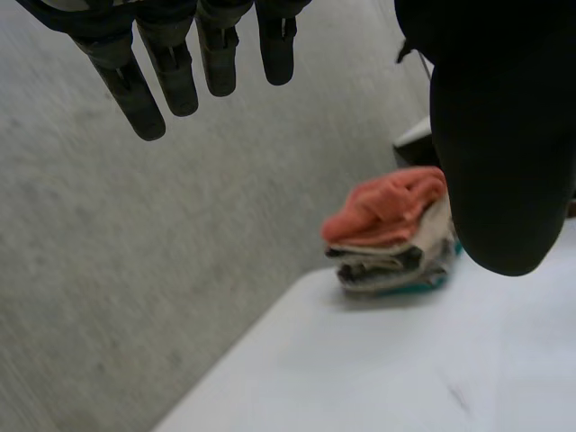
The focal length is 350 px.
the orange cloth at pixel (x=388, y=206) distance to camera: 22.5 inches.
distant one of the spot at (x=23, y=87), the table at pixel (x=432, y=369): The spot at (x=23, y=87).
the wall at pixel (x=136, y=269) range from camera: 26.6 inches.
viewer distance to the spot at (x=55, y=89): 25.4 inches.
